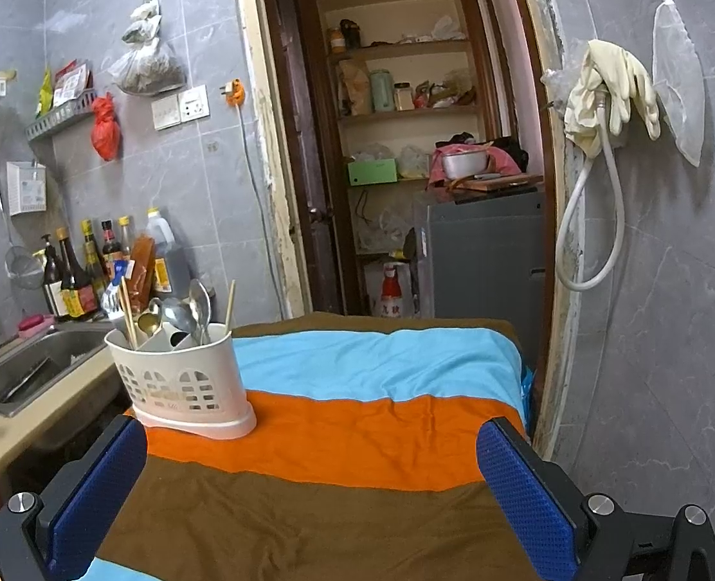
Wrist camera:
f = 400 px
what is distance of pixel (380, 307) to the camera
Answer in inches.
about 79.0 in
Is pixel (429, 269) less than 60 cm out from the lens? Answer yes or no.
no
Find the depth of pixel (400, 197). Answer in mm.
about 2141 mm
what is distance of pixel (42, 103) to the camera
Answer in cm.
about 79.5 cm
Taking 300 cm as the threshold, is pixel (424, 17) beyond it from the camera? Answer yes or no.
no
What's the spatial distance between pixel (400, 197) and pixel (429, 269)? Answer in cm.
about 90.2 cm
